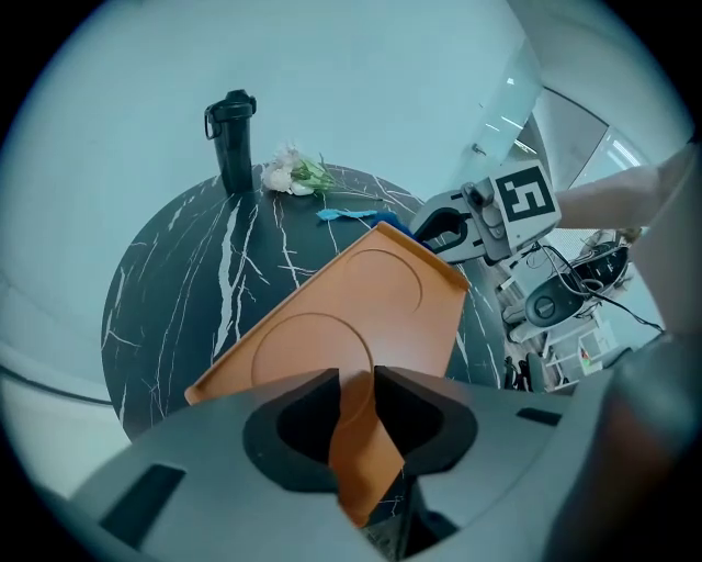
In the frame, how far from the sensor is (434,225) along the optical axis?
8.46 inches

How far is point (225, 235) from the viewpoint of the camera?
23.4cm

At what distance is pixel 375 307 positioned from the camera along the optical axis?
0.139 meters

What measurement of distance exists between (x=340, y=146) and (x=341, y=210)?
885 mm

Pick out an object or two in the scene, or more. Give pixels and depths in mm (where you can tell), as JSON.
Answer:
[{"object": "black marble table", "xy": [176, 295]}, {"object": "white flowers", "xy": [294, 172], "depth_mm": 302}, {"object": "black bottle", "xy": [231, 136]}]

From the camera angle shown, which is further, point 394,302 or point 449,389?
point 394,302

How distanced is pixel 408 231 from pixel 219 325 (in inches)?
10.57

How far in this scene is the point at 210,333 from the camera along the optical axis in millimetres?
151

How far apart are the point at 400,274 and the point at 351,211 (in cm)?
24.0

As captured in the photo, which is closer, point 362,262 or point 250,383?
point 250,383

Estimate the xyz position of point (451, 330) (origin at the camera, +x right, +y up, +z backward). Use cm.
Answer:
(9.5, -4.6, -14.4)

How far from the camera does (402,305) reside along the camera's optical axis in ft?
0.482

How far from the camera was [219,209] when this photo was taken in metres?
0.268

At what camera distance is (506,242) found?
15.3 centimetres

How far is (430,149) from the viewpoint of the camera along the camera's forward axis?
1.096 m

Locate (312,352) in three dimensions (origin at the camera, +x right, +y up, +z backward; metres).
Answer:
(-0.028, -0.048, -0.108)

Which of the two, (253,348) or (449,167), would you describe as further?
(449,167)

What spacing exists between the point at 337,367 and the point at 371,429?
5.9cm
